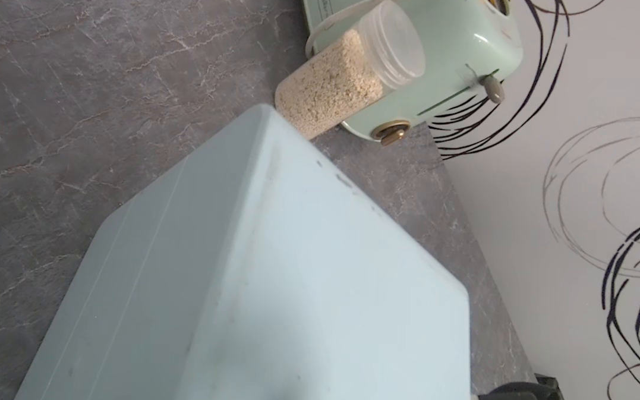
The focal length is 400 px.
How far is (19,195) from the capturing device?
0.199 m

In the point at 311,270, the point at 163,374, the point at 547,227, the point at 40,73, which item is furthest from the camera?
the point at 547,227

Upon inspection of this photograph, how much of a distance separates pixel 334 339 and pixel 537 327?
27.98 inches

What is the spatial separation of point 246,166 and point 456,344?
0.391ft

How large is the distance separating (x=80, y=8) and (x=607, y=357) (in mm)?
802

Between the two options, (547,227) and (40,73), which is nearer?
(40,73)

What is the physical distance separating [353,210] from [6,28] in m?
0.244

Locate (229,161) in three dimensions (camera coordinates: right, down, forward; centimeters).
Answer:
(-2.9, -1.1, 12.4)

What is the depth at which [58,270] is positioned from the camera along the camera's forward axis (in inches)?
8.10

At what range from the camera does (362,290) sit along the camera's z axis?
0.142 meters

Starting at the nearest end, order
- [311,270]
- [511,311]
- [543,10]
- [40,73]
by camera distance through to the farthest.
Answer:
[311,270] → [40,73] → [543,10] → [511,311]

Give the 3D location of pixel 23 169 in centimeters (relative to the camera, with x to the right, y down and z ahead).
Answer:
(-17.6, -1.8, 20.4)

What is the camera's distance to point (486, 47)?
38.5 centimetres

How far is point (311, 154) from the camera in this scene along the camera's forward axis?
0.141m

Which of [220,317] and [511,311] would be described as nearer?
[220,317]

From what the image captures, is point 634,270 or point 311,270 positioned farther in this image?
point 634,270

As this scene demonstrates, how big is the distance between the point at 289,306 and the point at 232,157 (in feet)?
0.153

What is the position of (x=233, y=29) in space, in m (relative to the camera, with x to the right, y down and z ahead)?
(-0.087, -0.157, 0.387)

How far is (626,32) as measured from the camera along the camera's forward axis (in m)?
0.591

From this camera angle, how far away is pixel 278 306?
0.356 ft

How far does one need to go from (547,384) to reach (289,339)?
77.2 cm

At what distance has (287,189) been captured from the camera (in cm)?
12.5

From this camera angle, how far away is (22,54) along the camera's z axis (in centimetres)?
22.1
